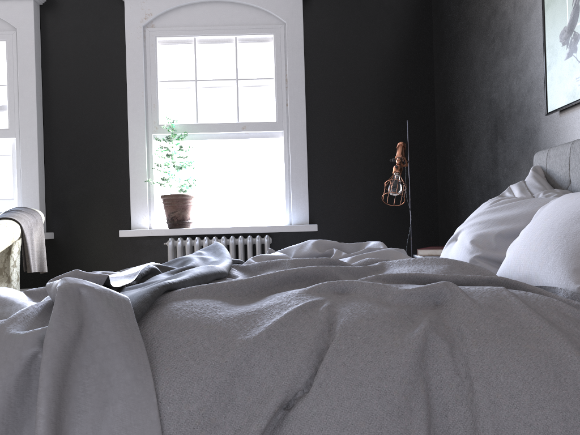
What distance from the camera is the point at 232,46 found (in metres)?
5.26

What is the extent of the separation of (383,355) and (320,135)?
433 centimetres

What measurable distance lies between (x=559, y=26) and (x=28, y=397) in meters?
3.16

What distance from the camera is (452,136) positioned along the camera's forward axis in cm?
487

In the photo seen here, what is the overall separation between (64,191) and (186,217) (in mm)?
1395

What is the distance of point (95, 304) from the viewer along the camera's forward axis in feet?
3.99

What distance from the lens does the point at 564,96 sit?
285 cm

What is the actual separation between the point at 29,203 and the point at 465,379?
507 cm

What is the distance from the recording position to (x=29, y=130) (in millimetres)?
5168

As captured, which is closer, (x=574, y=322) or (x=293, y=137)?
(x=574, y=322)

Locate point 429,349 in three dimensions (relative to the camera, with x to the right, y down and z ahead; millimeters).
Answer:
(348, 304, 1250)

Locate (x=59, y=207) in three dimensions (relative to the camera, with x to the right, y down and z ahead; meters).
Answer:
(-2.44, -0.22, 5.31)

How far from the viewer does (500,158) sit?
3809 millimetres

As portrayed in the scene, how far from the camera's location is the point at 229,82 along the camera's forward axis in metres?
5.26

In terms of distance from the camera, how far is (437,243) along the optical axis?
537 cm

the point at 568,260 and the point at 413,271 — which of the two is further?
the point at 413,271

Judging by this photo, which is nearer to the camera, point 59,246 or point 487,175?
point 487,175

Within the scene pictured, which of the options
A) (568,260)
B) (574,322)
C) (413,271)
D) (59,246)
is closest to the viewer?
(574,322)

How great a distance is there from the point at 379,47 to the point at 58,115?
349 centimetres

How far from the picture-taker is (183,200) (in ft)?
16.5

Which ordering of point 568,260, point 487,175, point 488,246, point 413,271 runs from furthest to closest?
point 487,175
point 488,246
point 413,271
point 568,260

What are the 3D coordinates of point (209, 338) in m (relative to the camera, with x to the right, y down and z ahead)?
(-0.20, 0.28, 1.26)

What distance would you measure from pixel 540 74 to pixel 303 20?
2.87 metres
